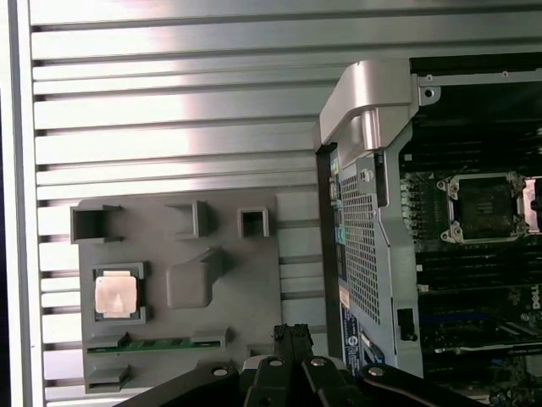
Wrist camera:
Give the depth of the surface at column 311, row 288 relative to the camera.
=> 15 in.
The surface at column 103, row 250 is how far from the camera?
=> 14 in.
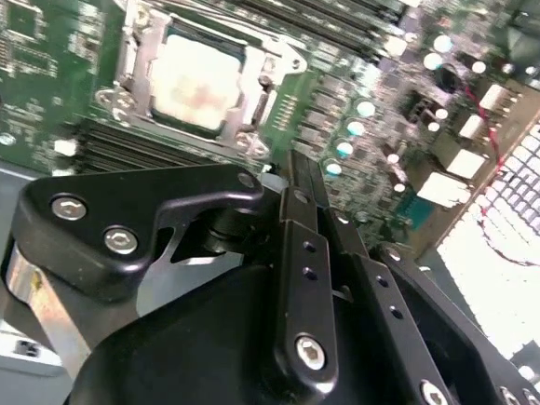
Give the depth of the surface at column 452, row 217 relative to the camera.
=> 8 in.
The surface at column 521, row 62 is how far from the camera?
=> 8 in.
